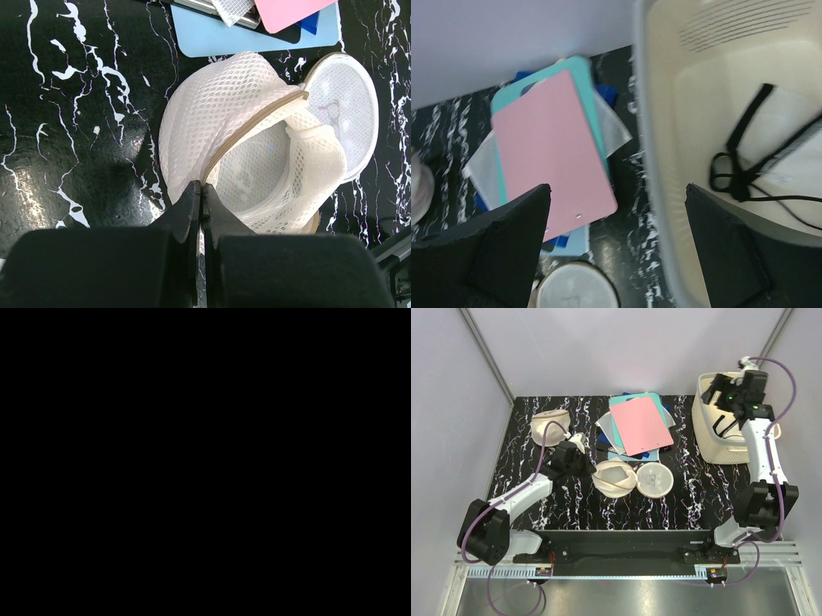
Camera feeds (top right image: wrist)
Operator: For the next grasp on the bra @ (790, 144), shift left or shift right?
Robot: right
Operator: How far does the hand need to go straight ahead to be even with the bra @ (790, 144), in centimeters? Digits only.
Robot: 15.7
